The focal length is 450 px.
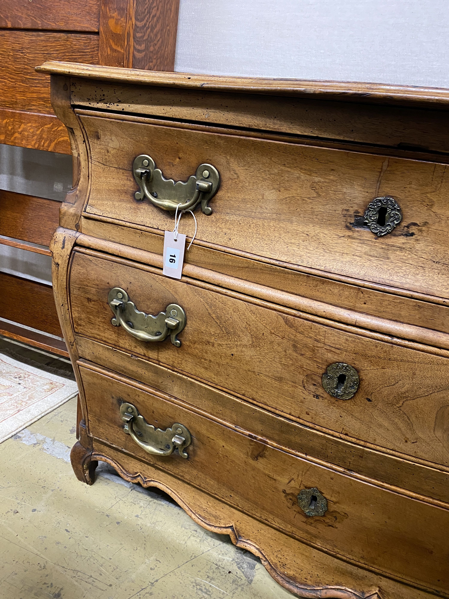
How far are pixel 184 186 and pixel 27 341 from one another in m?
1.06

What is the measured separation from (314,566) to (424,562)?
0.70 feet

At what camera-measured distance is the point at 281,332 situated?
74cm

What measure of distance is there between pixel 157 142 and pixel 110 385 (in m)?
0.54

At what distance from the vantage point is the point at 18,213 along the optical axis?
1563 mm

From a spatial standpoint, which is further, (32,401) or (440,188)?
(32,401)

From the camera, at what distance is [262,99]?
67cm

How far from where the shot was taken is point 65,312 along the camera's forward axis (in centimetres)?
98

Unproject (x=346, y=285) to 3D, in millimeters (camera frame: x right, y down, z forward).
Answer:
(187, -21, 688)

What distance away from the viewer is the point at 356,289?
2.24 ft

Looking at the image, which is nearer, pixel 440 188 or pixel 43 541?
pixel 440 188

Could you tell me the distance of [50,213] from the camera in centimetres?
150

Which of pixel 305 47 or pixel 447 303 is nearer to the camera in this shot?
pixel 447 303

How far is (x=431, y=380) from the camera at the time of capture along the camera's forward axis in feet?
2.14

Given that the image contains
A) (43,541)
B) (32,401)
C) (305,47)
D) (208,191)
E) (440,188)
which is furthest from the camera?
(32,401)

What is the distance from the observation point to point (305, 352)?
732 mm

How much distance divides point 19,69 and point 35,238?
1.71 feet

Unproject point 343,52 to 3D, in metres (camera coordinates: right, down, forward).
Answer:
(0.31, -0.64, 1.17)

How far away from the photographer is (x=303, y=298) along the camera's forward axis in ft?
2.38

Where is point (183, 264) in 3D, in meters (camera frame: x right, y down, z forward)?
(-0.07, -0.06, 0.82)

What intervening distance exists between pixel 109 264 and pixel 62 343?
2.63ft

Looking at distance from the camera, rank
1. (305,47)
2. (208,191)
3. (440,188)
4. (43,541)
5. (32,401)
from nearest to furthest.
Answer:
(440,188)
(208,191)
(43,541)
(305,47)
(32,401)

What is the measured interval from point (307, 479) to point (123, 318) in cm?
46
